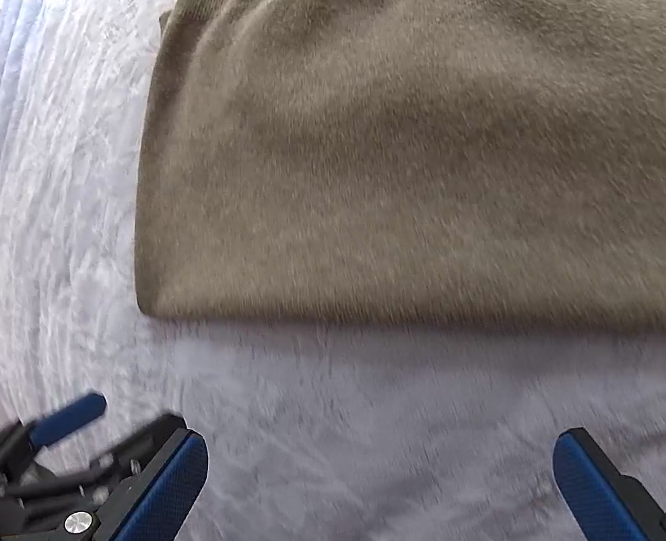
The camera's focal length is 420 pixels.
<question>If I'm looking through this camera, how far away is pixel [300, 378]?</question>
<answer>About 19.5 centimeters from the camera.</answer>
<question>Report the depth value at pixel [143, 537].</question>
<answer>Maybe 7.1 centimeters.</answer>
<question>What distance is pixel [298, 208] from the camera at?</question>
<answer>19.2 centimeters, roughly.</answer>
